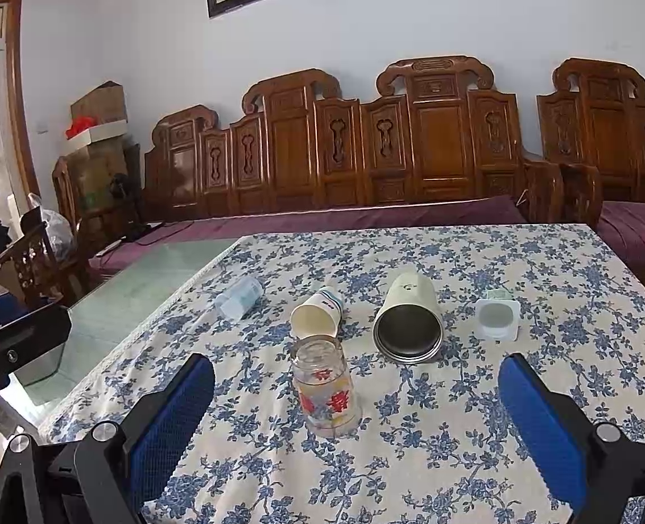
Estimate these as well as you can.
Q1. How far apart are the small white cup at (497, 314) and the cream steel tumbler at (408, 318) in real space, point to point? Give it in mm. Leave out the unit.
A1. 126

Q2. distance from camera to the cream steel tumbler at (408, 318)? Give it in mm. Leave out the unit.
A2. 465

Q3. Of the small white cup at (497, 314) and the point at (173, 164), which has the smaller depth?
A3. small white cup at (497, 314)

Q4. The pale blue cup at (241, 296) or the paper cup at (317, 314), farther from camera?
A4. pale blue cup

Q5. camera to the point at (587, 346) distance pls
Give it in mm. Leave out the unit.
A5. 375

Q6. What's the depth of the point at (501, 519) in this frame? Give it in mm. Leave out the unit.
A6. 218

